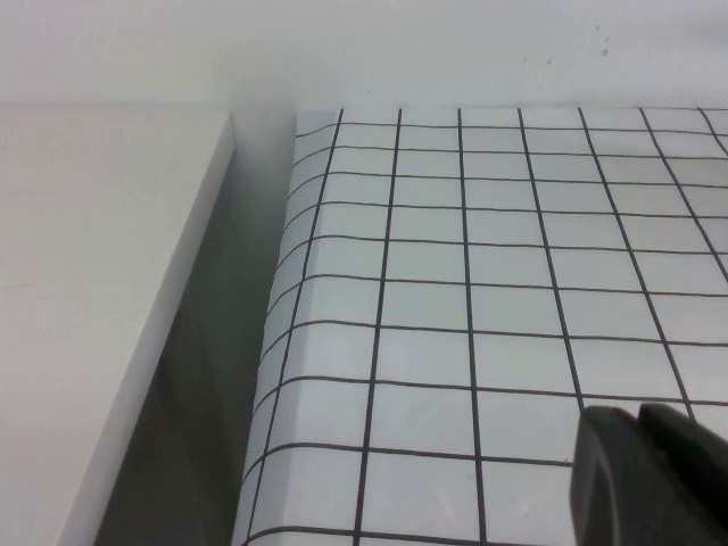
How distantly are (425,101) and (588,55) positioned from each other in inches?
5.33

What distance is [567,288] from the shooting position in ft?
1.322

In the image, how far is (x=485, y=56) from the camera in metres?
0.565

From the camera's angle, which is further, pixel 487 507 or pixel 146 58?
pixel 146 58

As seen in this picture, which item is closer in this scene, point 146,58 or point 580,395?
point 580,395

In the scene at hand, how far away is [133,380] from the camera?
1.171 ft

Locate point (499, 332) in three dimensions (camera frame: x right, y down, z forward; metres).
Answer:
(0.077, 0.028, 0.375)

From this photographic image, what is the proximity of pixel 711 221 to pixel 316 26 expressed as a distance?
1.065 feet

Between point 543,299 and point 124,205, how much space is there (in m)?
0.282

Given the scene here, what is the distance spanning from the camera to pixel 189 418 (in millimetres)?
694

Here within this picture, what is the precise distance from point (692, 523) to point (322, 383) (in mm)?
283

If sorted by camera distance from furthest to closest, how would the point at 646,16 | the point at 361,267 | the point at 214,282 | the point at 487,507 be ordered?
1. the point at 214,282
2. the point at 646,16
3. the point at 361,267
4. the point at 487,507

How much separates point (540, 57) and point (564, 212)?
0.170m

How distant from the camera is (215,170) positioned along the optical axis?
1.735ft

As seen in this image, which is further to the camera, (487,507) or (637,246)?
(637,246)

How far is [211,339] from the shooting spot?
2.456 feet

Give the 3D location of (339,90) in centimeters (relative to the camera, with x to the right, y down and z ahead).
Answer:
(-1.7, -16.2, 58.1)

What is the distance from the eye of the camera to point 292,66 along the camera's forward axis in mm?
568

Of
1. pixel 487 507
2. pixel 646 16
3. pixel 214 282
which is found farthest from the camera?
pixel 214 282

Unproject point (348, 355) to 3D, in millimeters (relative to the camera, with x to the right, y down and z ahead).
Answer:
(-6, 39, 364)

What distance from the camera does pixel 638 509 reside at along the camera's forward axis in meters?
0.078

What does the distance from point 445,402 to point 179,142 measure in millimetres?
319

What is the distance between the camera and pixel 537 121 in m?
0.567
